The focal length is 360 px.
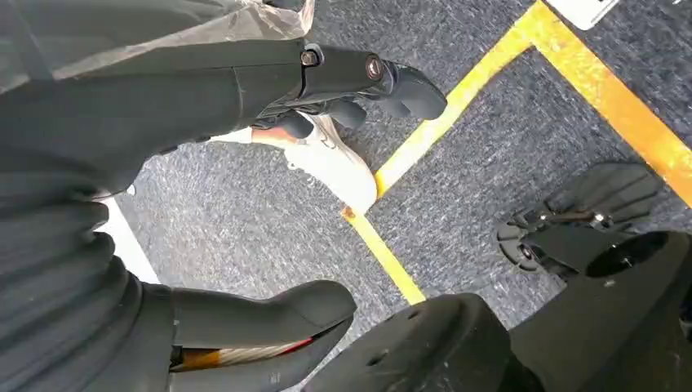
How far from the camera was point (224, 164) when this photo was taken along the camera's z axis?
3.634 feet

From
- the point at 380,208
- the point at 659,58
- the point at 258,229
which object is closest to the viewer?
the point at 659,58

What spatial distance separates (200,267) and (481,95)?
1129 mm

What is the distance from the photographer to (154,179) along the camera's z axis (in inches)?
57.46

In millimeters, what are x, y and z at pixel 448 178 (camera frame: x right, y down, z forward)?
(187, -36, 641)

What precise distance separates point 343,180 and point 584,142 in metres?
0.42

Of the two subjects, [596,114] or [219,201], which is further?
[219,201]

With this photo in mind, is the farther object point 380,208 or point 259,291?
point 259,291

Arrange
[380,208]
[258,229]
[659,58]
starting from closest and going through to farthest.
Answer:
[659,58] < [380,208] < [258,229]

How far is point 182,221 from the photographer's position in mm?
1350

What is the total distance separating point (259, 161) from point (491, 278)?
0.67 meters

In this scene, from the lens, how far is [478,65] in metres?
0.57

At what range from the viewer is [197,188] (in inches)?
48.61

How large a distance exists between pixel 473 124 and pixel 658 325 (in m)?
0.50

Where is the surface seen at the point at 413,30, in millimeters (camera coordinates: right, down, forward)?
(122, -298, 627)

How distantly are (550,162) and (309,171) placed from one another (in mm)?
439

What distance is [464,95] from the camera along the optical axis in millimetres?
593

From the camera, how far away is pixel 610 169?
48.0cm

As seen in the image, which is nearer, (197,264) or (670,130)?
(670,130)

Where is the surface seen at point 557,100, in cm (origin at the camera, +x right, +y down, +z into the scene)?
(31.1, -14.2, 51.4)

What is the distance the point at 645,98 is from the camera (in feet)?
1.49

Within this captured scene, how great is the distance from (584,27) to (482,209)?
0.979 ft

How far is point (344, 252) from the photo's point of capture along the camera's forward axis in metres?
0.83
